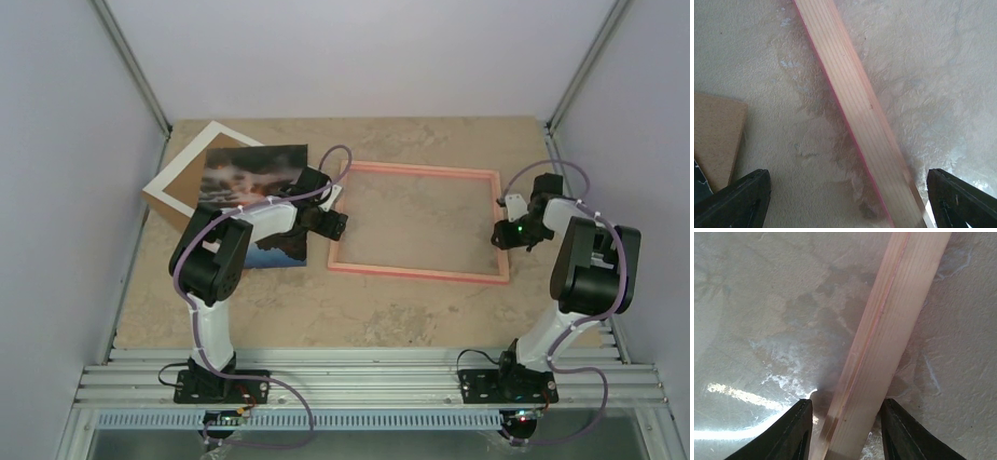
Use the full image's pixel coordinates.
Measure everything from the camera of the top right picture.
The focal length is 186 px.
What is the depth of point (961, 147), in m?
0.107
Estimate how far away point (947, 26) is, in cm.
11.2
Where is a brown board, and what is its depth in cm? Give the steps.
Position in the image: (715, 133)
Edge pixels: (708, 181), (721, 97)
Size in pixels = √((721 − 708)² + (181 − 97)²) = 85 px
Real size ≈ 4.2 cm
Distance = focal length × real size ÷ size in pixels = 186 × 4.2 ÷ 85 = 9.2 cm
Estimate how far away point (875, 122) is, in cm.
9.1
